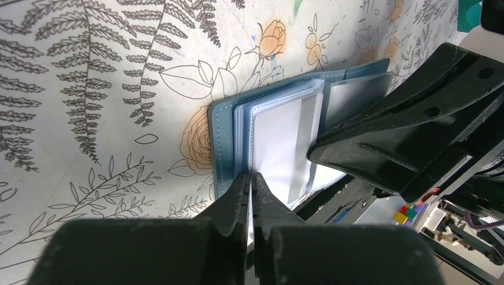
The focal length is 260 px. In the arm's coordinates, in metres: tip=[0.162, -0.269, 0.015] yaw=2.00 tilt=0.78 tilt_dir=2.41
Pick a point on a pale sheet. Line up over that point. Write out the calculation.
Pale sheet: pixel (279, 148)
Going straight down, the gripper lands at: (239, 169)
Gap right in the picture ≈ 0.020 m
Gap up in the picture ≈ 0.013 m
Picture right, in the arm's axes = (cos(yaw), sin(yaw)) = (cos(2.00), sin(2.00)) = (-0.416, 0.909)
Picture up, in the arm's axes = (-sin(yaw), cos(yaw)) = (-0.909, -0.416)
Move = gap right * picture right + gap up * picture up = 0.020 * (-0.416, 0.909) + 0.013 * (-0.909, -0.416) = (-0.020, 0.013) m
Goal = tip + move = (0.162, -0.269) + (-0.020, 0.013) = (0.142, -0.256) m
Length of the move = sqrt((-0.020)^2 + 0.013^2) = 0.024 m
Already lined up (within 0.02 m)? 0.024 >= 0.02, so no
